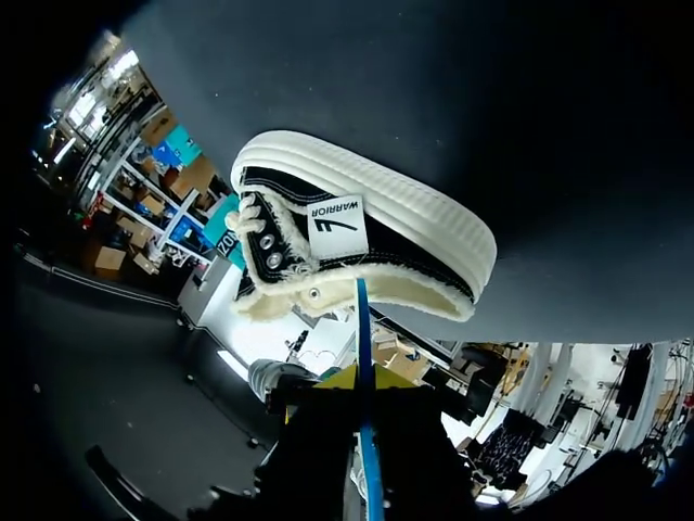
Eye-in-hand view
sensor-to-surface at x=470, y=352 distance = 2032 mm.
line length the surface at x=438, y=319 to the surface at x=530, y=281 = 269 mm.
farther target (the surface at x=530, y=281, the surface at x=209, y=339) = The surface at x=209, y=339.
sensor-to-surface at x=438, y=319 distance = 387 mm.
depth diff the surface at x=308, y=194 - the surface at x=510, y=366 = -2083 mm.
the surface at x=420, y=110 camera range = 79 mm.
